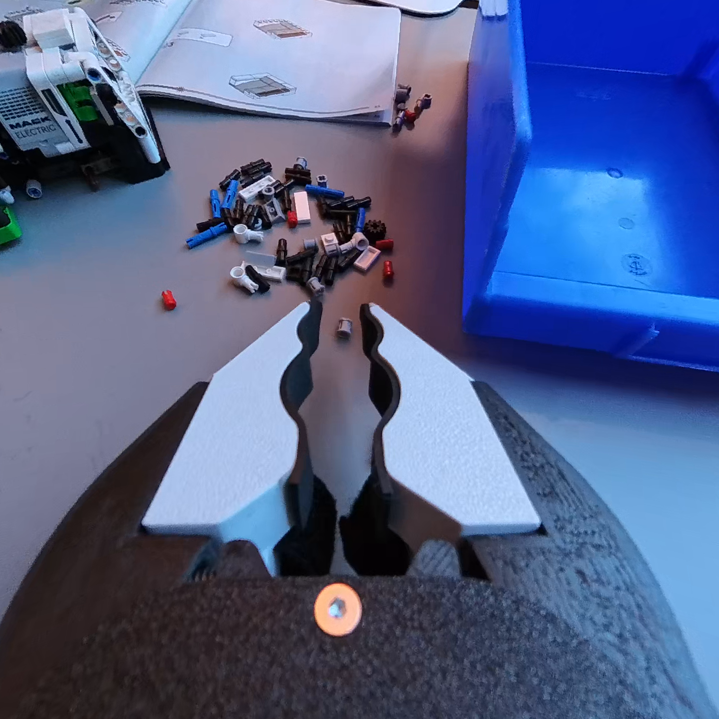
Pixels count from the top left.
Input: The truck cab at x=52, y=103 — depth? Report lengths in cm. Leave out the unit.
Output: 18.2
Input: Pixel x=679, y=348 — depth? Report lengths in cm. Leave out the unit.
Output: 15.3
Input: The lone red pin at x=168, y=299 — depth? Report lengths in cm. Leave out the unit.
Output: 18.8
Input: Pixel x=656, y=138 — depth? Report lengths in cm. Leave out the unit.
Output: 26.9
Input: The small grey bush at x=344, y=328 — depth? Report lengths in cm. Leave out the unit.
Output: 18.5
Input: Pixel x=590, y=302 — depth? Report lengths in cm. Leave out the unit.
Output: 14.2
